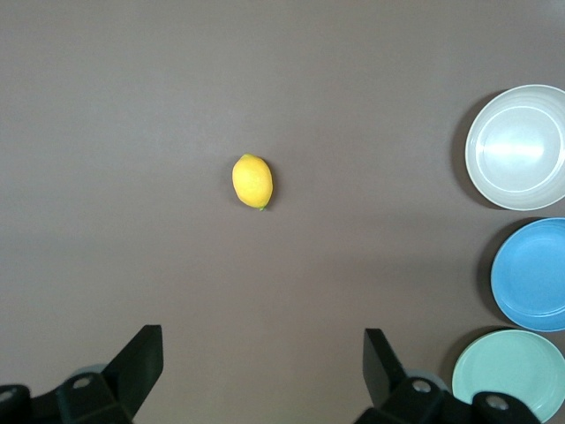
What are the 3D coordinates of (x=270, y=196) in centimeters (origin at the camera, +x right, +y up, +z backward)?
(-2.4, 3.2, -56.1)

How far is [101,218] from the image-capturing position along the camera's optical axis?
1.993 feet

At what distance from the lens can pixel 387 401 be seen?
9.6cm

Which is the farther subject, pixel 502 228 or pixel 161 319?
pixel 161 319

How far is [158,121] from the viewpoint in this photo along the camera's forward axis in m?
0.58

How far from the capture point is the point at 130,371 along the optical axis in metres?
0.12

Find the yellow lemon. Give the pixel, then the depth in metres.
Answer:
[252,182], 0.539 metres

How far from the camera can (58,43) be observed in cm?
56.9

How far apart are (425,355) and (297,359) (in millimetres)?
235

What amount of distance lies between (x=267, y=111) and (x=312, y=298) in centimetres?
33.4

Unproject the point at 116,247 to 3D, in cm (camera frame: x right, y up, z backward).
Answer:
(-30.3, -5.8, -61.4)

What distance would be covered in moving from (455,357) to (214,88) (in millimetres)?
637

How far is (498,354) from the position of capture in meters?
0.61

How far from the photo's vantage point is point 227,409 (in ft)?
2.13

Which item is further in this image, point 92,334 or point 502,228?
point 92,334

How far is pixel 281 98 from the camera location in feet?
1.87

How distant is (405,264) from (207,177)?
14.81 inches
